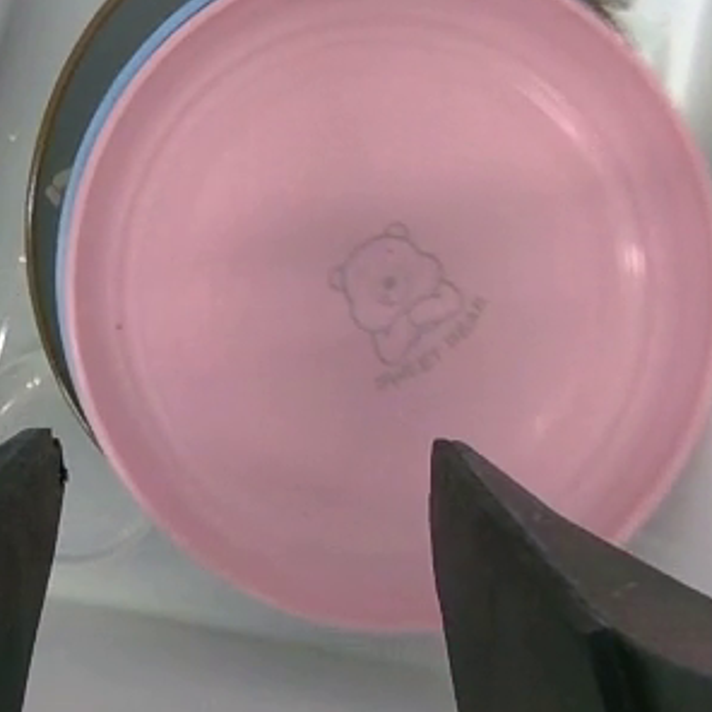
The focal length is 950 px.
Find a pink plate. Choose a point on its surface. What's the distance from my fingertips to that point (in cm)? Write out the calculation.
Where the fingertips would meet: at (245, 457), depth: about 14.9 cm
Pink plate: at (395, 208), depth: about 29.2 cm
Ahead = object depth - fingertip depth = 29.2 - 14.9 = 14.3 cm
Right of the fingertips: about 4.1 cm
Down from the fingertips: about -6.0 cm
Total distance = sqrt(ahead^2 + right^2 + down^2) = sqrt(14.3^2 + 4.1^2 + (-6.0)^2) = 16.0 cm
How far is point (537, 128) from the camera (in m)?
0.29
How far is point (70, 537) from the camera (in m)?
0.30
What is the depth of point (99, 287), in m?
0.27
